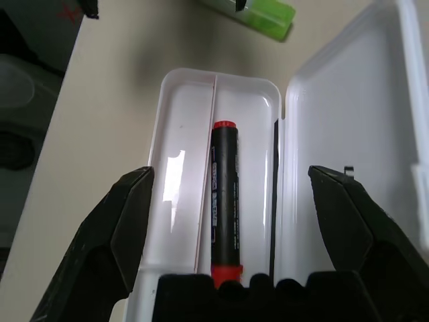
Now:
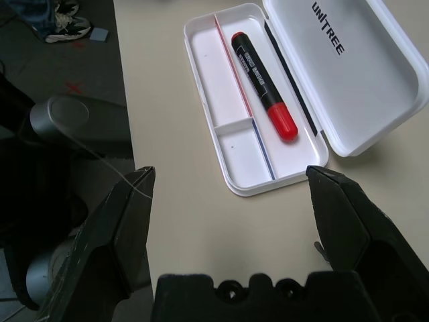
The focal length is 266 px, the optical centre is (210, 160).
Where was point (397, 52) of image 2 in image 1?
out of view
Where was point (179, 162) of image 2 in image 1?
hidden
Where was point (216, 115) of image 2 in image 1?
[151, 234]
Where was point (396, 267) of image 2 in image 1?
on the gripper
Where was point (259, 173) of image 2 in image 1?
out of view
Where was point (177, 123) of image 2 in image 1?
hidden
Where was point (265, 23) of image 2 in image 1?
[277, 122]
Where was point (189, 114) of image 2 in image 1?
hidden
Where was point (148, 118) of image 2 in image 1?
[59, 194]
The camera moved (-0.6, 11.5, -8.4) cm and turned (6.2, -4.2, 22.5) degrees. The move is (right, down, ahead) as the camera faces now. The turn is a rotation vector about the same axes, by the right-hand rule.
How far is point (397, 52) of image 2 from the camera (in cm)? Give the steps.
In image 1: out of view, so can't triangulate
Estimated depth ≈ 14.9 cm
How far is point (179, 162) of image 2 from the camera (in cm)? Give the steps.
In image 1: hidden, so can't triangulate
Estimated depth ≈ 23.6 cm
